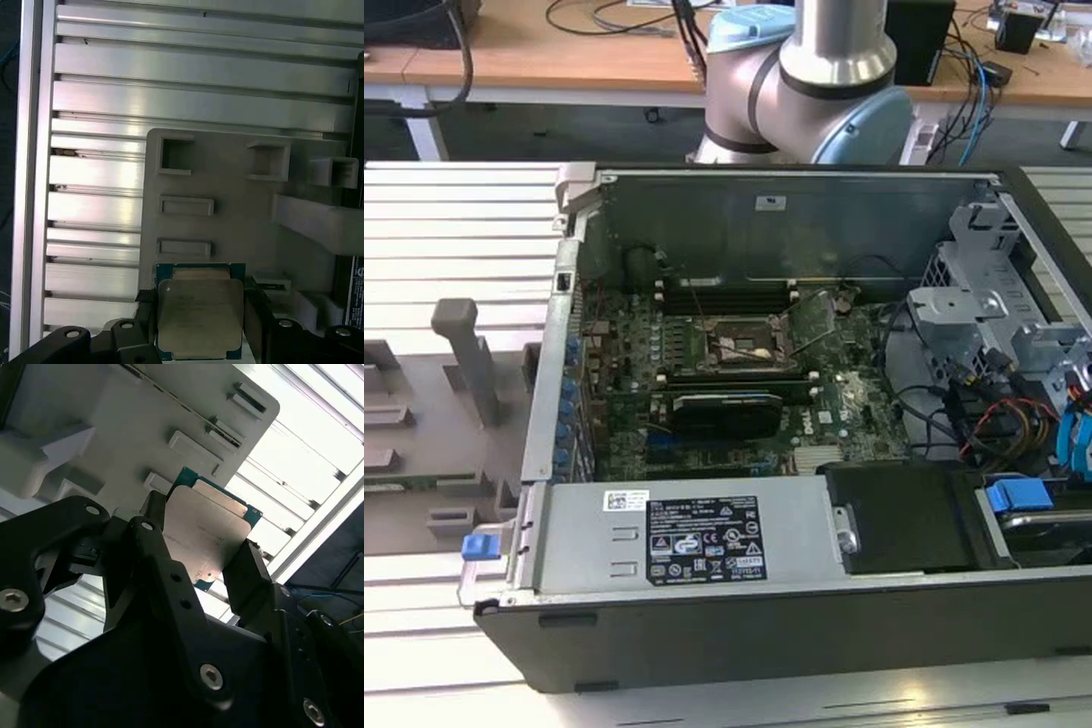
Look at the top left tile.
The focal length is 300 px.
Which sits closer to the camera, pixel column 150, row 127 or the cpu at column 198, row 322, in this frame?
Going with the cpu at column 198, row 322.
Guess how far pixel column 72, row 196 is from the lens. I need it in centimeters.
Maybe 32.7 cm.
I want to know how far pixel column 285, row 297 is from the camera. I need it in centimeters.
It's about 32.6 cm away.
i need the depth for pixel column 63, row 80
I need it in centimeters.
Estimated at 32.2 cm.
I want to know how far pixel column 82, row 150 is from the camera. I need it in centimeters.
Looks like 32.6 cm.
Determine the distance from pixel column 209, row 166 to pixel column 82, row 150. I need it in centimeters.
Roughly 13.9 cm.
